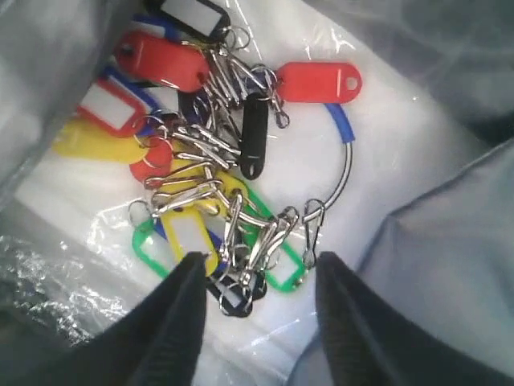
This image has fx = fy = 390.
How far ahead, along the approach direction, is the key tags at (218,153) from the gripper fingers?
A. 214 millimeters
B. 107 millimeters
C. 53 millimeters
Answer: B.
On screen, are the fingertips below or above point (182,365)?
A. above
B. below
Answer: A.
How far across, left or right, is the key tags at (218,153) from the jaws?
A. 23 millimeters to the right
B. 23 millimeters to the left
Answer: B.
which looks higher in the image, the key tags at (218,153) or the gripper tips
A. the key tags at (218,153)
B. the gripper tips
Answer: A.
